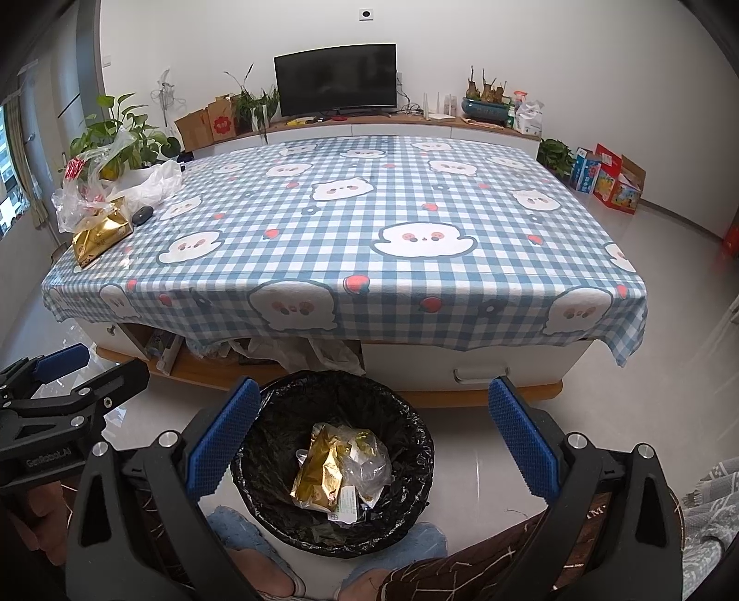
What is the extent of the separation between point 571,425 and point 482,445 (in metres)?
0.27

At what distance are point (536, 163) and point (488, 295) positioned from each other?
0.54 metres

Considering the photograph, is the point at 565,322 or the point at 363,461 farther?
the point at 363,461

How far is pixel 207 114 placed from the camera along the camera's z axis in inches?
50.02

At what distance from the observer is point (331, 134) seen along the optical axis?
1.44 meters

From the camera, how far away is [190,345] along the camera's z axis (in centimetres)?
52.9

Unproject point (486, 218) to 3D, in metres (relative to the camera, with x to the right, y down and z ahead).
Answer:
(0.156, -0.117, 0.372)

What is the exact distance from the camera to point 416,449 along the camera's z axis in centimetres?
35.4

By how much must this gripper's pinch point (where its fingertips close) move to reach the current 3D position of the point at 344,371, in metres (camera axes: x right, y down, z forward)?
(-0.051, 0.073, 0.306)

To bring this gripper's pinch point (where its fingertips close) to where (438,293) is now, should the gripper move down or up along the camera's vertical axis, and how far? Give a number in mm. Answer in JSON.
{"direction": "up", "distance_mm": 44}

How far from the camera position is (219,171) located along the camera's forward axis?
1.936 ft

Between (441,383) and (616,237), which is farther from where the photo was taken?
(616,237)

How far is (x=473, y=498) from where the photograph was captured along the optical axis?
492 millimetres

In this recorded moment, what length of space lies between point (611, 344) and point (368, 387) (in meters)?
0.39

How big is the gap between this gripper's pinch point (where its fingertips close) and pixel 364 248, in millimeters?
219

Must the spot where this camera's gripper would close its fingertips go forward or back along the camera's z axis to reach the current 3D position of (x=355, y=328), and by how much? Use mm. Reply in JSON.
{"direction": "forward", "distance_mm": 197}

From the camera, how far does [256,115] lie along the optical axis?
134.3 centimetres

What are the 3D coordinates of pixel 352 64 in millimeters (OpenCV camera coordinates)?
(-139, -1362, 1215)

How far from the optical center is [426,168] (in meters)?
0.51

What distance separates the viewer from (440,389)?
1.647 ft

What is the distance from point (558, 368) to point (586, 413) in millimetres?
332

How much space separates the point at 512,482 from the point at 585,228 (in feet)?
1.83

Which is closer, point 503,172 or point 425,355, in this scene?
point 425,355

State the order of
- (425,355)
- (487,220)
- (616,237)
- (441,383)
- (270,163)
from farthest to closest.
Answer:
(616,237) → (270,163) → (441,383) → (425,355) → (487,220)

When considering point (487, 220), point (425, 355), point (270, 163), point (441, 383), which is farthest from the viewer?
point (270, 163)

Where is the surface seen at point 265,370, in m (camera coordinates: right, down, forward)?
(-0.231, 0.144, 0.547)

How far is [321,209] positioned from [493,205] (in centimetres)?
26.5
